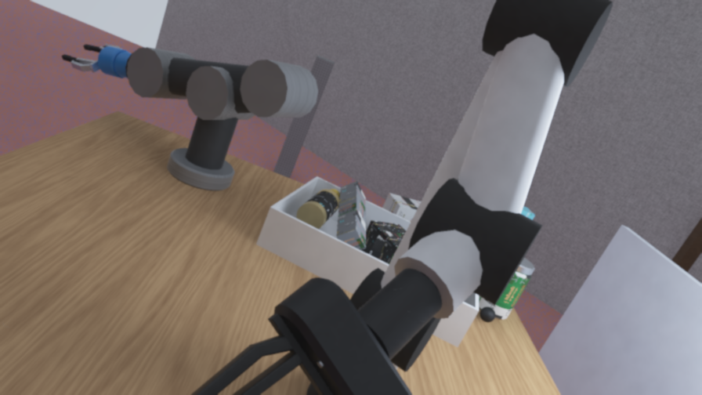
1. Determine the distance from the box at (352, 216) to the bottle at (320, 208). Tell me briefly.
About 6.2 centimetres.
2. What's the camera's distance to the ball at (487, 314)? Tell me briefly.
Approximately 92.7 centimetres.
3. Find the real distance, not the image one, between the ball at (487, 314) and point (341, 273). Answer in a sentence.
It comes to 29.9 centimetres.
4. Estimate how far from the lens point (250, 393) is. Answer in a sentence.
I'd estimate 30.6 centimetres.
